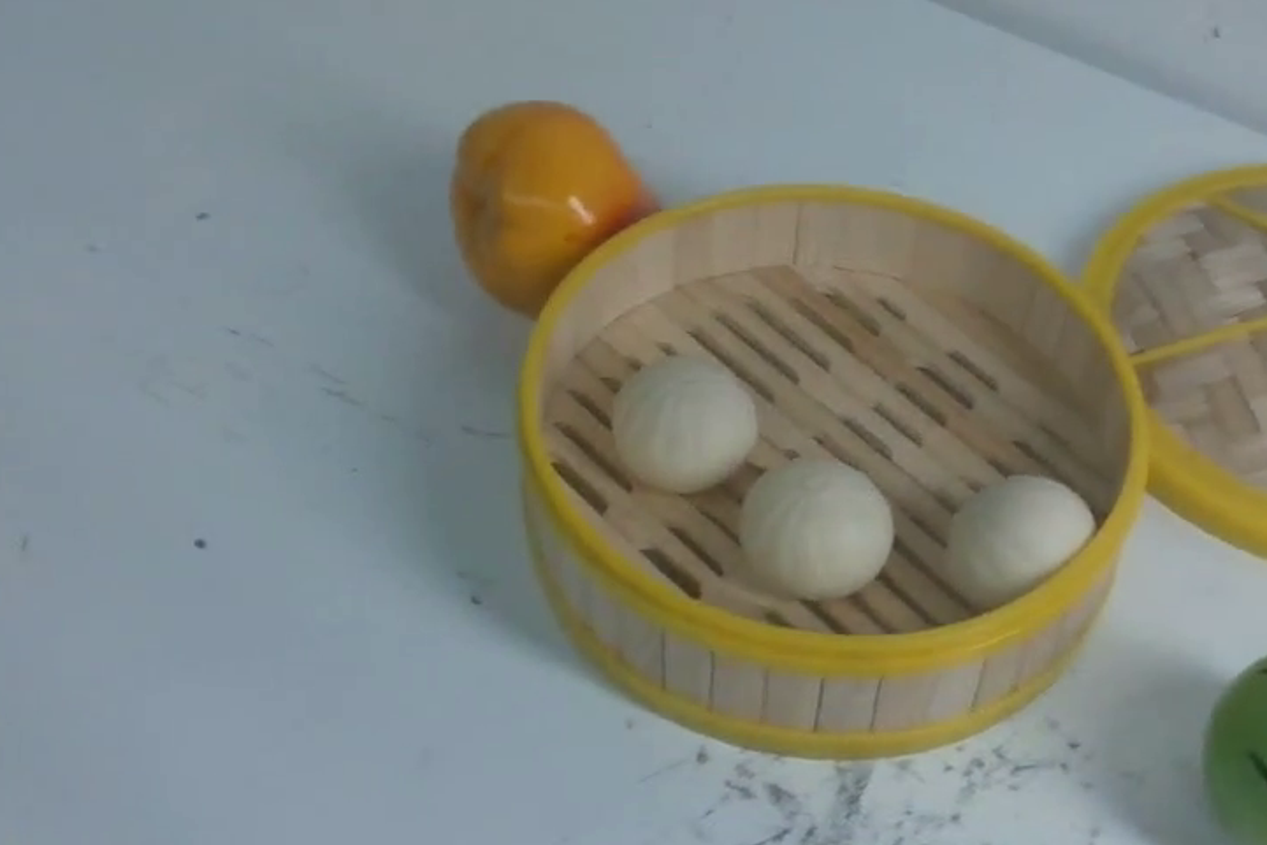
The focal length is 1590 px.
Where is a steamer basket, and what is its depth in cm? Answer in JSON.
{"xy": [923, 353], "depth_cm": 62.4}
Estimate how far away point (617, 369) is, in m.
0.603
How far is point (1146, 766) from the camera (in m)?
0.547
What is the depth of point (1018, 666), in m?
0.533
